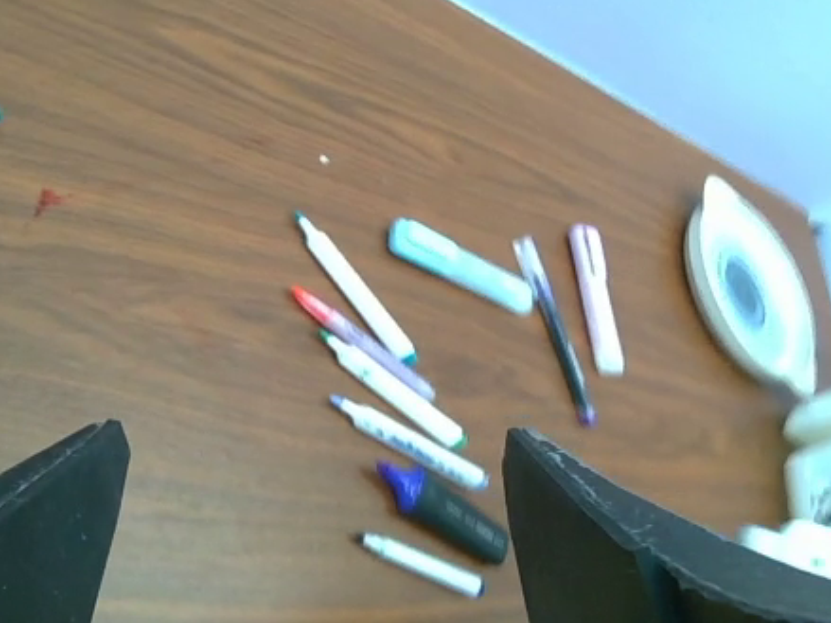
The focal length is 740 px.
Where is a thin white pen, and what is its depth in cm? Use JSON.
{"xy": [322, 247], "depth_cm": 42.8}
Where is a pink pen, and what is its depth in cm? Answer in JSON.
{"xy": [587, 241], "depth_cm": 57.5}
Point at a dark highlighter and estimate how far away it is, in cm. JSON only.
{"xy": [426, 500], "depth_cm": 39.7}
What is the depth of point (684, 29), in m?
0.646
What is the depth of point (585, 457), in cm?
50.9
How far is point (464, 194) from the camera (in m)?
0.532
